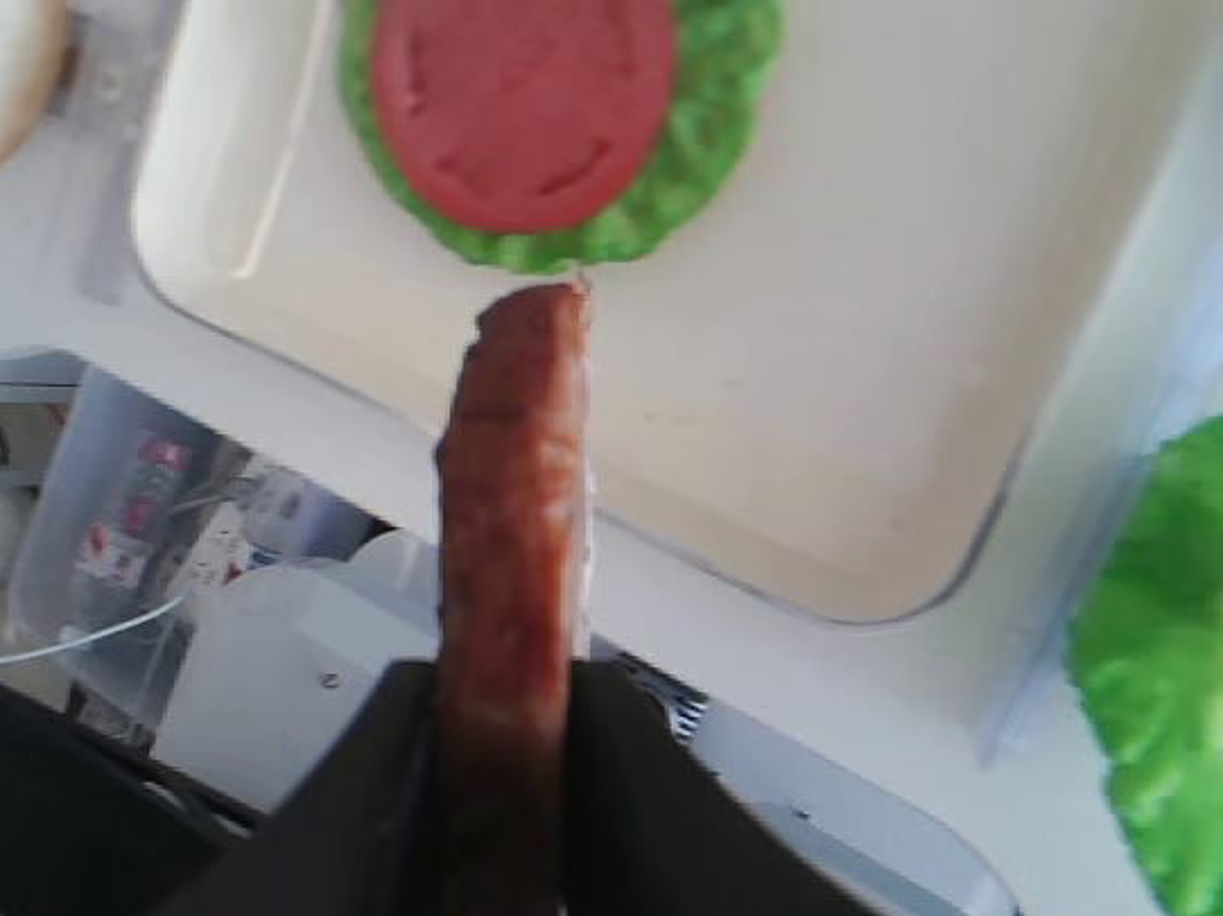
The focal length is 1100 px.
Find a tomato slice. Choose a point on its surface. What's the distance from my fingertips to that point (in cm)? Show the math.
Where the fingertips would meet: pixel (502, 734), depth ≈ 12.2 cm
Tomato slice: pixel (523, 107), depth ≈ 27.7 cm
Ahead = object depth - fingertip depth = 27.7 - 12.2 = 15.5 cm
Right of the fingertips ≈ 0.5 cm
Down from the fingertips ≈ -12.5 cm
Straight-line distance = sqrt(ahead^2 + right^2 + down^2) = sqrt(15.5^2 + 0.5^2 + (-12.5)^2) = 19.9 cm
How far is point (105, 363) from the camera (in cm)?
37.2
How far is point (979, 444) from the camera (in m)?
0.274
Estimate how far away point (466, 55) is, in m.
0.281
